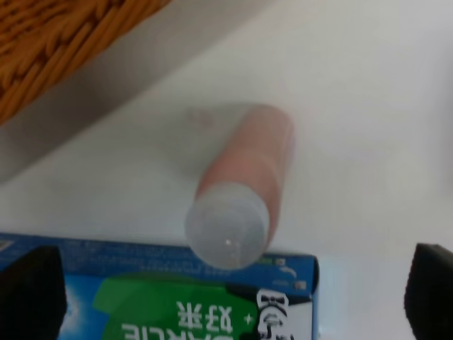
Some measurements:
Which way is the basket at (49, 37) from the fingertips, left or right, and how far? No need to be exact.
3 in left

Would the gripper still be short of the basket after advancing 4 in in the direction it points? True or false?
False

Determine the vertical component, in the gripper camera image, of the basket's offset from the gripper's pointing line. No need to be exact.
2 in up

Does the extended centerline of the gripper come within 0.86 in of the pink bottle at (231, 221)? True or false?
True

